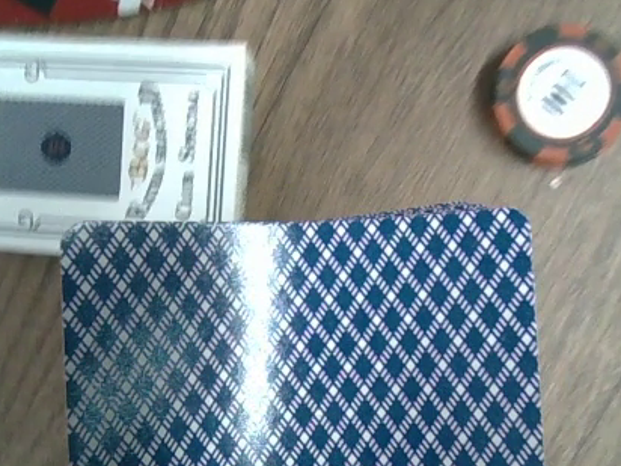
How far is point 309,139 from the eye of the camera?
192 millimetres

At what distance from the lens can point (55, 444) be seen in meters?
0.197

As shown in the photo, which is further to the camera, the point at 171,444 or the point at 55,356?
the point at 55,356

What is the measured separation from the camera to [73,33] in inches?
7.76

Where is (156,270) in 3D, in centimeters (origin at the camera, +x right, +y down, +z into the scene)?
(-1.8, 0.5, 7.0)

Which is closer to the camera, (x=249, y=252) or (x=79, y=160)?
(x=249, y=252)

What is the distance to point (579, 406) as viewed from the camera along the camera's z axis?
0.184m

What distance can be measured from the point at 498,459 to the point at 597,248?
136 millimetres

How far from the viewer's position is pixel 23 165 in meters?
0.179

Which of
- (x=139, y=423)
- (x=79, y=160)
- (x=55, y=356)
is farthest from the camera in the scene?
(x=55, y=356)

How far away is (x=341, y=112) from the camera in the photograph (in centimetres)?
19.1

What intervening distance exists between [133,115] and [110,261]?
0.384 feet

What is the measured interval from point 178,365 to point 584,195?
0.513 feet

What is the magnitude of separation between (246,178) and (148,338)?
122 millimetres

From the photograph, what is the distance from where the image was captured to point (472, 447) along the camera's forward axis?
0.069 meters

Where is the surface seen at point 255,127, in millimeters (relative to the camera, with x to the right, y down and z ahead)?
(-18, -34, 193)

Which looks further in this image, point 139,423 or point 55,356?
point 55,356

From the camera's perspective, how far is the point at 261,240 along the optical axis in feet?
0.234

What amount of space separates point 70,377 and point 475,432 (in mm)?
48

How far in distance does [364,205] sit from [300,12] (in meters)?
0.065

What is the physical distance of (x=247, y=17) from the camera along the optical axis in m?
0.194

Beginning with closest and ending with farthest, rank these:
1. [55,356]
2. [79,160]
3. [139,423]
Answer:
1. [139,423]
2. [79,160]
3. [55,356]

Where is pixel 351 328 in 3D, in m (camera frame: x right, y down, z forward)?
(0.005, 0.011, 0.071)
